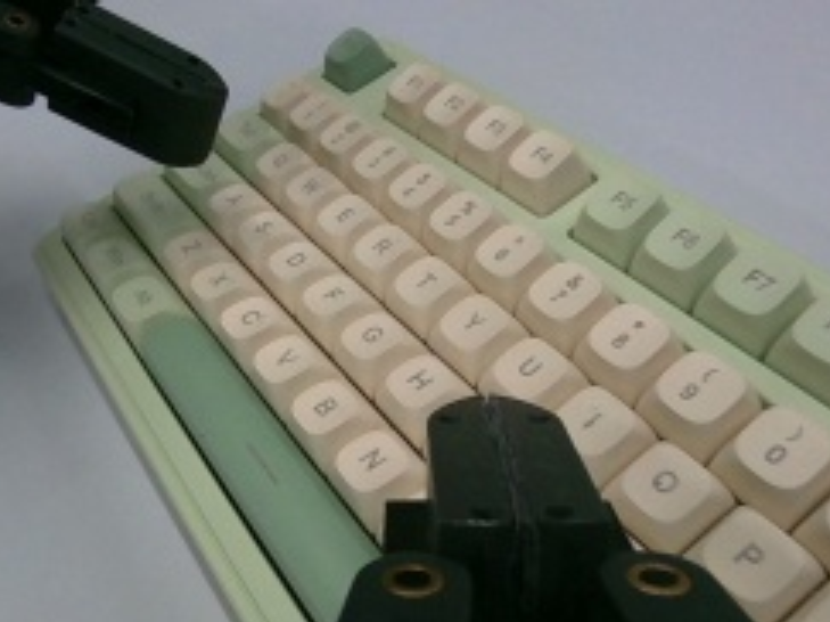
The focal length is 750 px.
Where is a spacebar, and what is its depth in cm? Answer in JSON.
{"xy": [315, 538], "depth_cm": 14.5}
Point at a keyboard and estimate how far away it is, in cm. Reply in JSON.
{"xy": [404, 258], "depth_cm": 18.6}
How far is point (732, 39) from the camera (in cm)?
27.7
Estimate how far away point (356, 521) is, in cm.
15.0
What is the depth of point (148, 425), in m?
0.179
